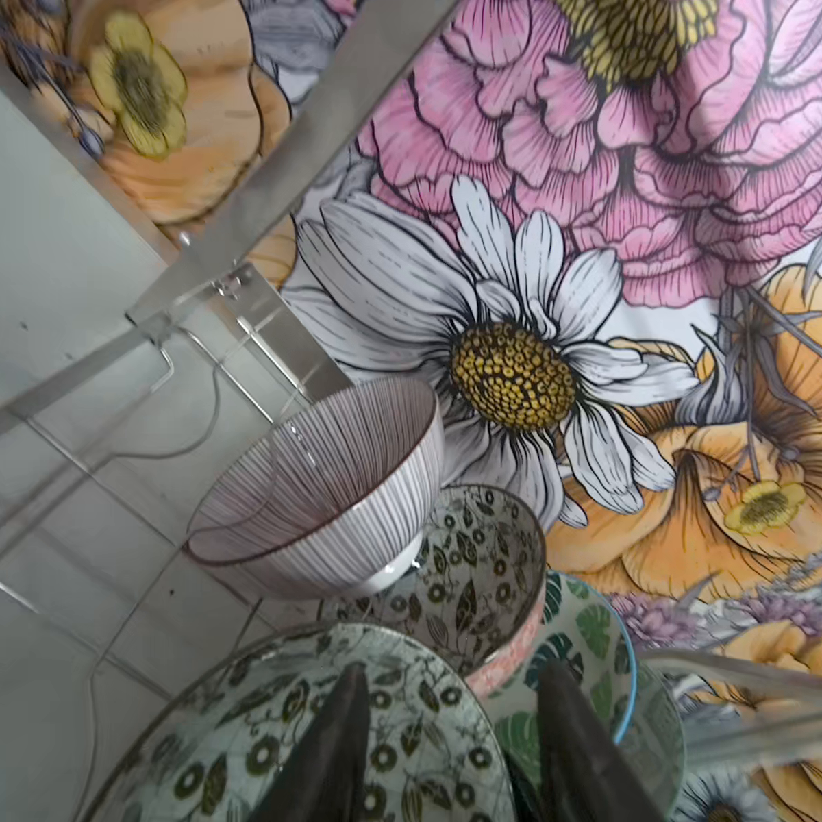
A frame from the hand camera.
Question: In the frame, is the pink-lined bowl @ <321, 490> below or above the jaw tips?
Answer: above

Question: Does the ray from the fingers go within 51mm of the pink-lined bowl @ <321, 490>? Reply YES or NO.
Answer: NO

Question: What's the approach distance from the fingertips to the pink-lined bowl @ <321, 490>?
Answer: about 13.9cm

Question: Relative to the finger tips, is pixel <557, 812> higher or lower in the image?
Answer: lower

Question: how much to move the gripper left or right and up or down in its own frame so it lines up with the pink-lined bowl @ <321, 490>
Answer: 6.5cm to the left, 4.3cm down

